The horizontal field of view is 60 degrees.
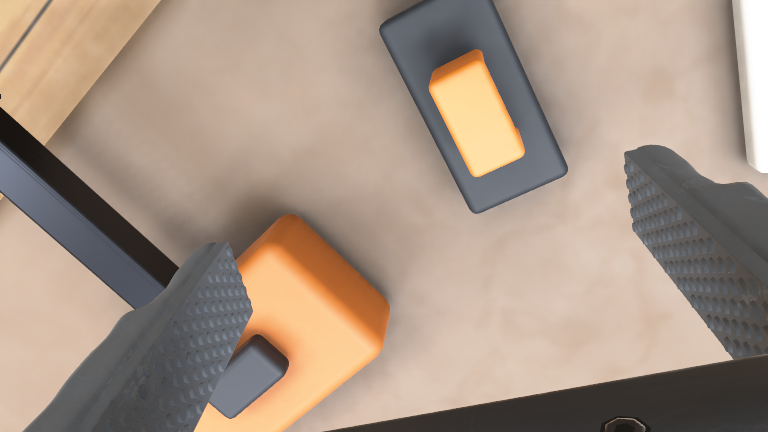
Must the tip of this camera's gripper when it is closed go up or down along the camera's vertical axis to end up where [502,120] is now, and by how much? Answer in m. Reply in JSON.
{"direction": "up", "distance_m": 0.044}

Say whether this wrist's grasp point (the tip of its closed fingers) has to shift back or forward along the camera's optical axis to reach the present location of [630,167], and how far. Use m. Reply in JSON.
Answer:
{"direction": "back", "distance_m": 0.019}

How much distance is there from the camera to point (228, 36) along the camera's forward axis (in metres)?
0.32

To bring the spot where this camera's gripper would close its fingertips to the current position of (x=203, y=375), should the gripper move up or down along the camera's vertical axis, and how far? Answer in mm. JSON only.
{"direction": "down", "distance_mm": 32}

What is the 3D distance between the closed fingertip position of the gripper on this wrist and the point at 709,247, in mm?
81

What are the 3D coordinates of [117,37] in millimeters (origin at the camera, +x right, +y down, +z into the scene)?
(-459, -307, 1135)

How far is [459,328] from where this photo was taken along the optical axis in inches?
14.41

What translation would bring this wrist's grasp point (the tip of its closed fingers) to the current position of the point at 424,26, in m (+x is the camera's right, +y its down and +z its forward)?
(0.006, -0.088, 0.101)

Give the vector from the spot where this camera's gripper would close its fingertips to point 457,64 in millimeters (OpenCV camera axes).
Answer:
(18, -67, 83)

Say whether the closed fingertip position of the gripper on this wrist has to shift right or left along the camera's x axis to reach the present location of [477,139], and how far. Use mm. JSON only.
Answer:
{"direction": "right", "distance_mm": 26}

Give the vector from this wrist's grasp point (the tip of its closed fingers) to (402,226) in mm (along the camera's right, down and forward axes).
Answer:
(-2, 0, 162)

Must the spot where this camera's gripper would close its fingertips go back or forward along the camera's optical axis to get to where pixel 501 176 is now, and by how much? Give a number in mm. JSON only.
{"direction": "forward", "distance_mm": 121}

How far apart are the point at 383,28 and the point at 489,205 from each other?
0.10 m

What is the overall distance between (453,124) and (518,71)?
4.8cm

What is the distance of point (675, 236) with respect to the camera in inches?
5.56

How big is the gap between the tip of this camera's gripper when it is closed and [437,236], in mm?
163

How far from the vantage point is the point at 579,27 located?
0.30m

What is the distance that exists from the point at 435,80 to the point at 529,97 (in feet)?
0.18

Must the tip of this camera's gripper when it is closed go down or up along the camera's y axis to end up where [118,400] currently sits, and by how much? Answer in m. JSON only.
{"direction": "down", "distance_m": 0.028}

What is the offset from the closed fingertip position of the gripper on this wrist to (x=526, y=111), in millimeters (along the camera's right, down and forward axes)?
(52, -52, 109)
